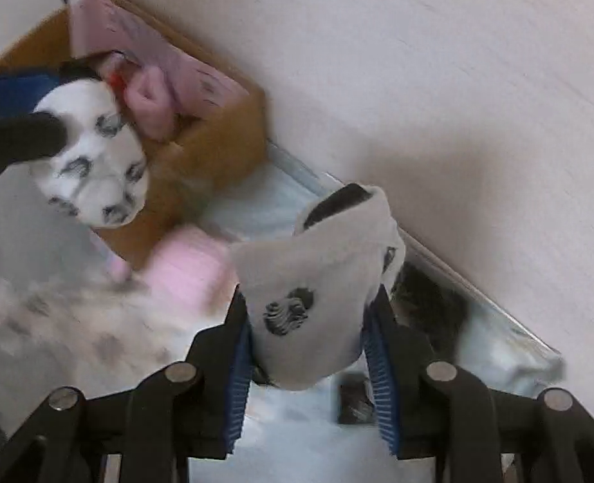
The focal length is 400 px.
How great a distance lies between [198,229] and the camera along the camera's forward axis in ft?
1.00

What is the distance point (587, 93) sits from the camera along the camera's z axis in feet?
0.37

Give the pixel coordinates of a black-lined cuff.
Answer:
(313,304)

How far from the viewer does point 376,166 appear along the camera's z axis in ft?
0.87

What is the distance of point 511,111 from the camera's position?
5.95 inches

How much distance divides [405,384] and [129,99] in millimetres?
370

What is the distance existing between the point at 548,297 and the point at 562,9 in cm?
18.1

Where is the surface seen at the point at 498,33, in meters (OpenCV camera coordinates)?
(0.081, -0.081, 0.128)

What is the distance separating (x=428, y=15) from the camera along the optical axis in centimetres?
14.7

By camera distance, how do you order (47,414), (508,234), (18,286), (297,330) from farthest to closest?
(18,286) > (508,234) > (297,330) > (47,414)

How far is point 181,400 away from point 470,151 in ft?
0.59

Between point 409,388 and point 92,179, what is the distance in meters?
0.17

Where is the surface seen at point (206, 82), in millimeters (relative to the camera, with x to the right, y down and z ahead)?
(-80, -137, 319)

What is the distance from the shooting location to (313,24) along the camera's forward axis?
20.5cm

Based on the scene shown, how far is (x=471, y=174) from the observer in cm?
20.1

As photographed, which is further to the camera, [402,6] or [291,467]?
[291,467]

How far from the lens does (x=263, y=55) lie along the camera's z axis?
0.862 feet

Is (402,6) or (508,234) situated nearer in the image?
(402,6)
